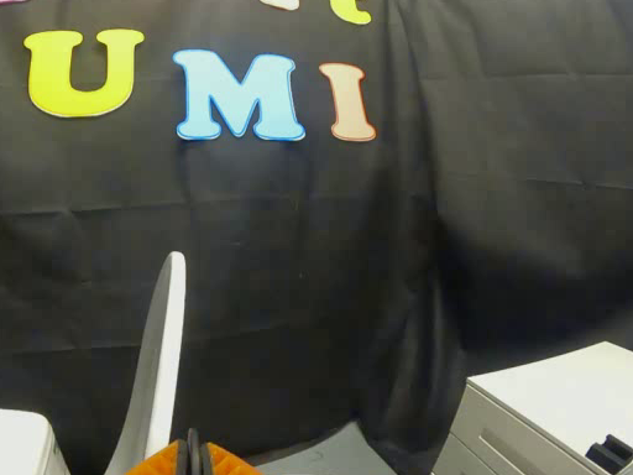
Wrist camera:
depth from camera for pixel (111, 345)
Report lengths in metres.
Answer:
Pixel (111, 345) is at a depth of 0.863 m.
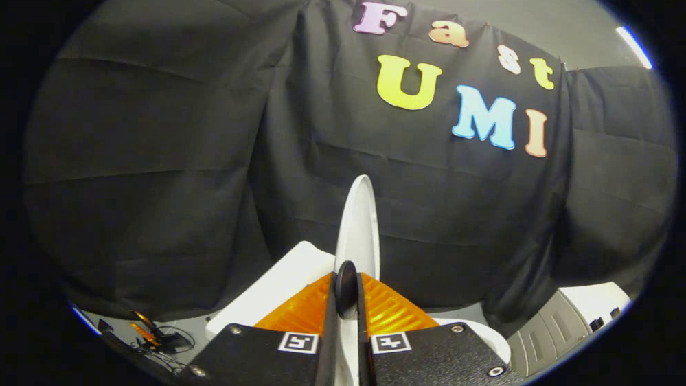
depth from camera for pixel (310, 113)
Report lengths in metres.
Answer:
Pixel (310, 113) is at a depth of 0.926 m.
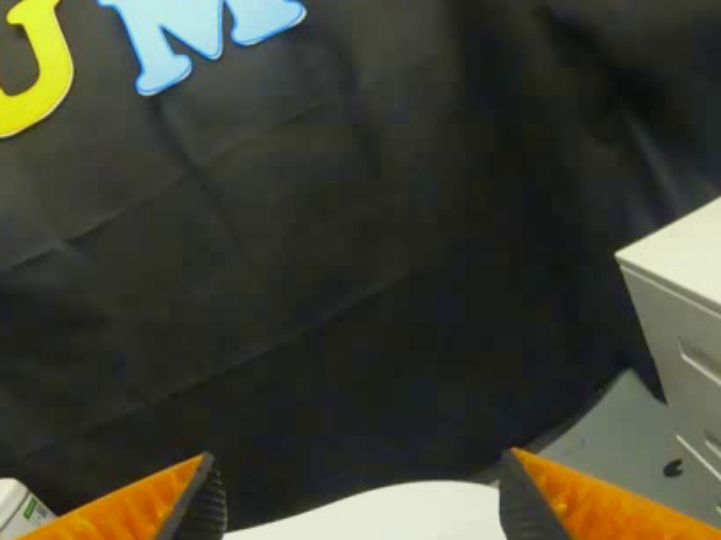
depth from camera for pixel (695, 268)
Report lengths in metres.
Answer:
Pixel (695, 268) is at a depth of 0.392 m.
